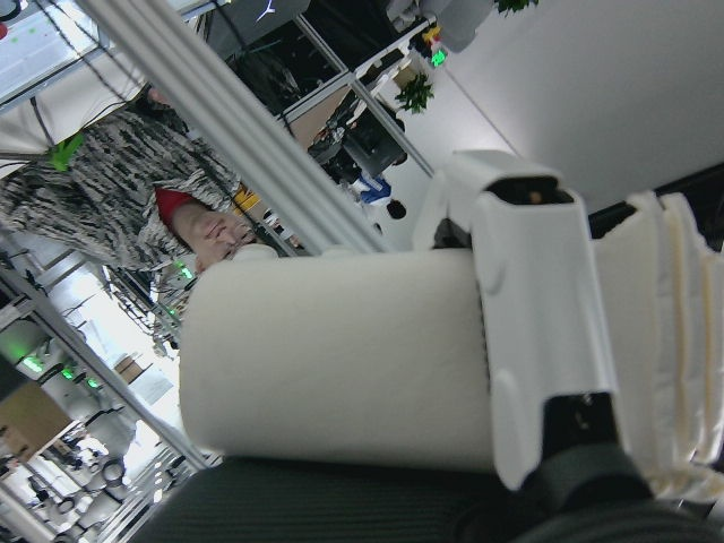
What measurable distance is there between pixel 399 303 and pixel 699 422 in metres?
0.06

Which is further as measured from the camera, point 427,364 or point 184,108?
point 184,108

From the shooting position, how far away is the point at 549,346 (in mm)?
87

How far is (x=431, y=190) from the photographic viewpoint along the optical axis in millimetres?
123

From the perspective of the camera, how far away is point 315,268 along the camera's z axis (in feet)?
0.41

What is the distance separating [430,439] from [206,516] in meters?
0.05

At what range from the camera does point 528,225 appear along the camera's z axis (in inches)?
3.52

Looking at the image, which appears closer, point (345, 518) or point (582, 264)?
point (582, 264)

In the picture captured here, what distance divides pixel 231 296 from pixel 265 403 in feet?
0.09

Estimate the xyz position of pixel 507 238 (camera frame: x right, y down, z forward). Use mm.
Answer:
(25, -6, 91)

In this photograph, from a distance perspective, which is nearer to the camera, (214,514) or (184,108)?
(214,514)

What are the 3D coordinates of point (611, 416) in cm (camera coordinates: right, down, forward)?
(4.1, 2.3, 8.6)

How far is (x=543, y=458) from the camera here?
0.09m

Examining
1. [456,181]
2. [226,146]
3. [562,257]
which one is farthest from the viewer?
[226,146]

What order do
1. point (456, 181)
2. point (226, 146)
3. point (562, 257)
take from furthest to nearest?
point (226, 146)
point (456, 181)
point (562, 257)

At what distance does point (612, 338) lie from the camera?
100mm

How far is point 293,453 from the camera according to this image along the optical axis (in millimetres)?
121

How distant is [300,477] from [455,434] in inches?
1.62

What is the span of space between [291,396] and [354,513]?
0.092ft

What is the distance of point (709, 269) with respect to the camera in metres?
0.10

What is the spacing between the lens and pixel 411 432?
0.11 metres

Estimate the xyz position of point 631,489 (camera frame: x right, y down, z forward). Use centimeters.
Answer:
(4.2, 3.3, 8.1)

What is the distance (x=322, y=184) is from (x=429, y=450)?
0.43 metres
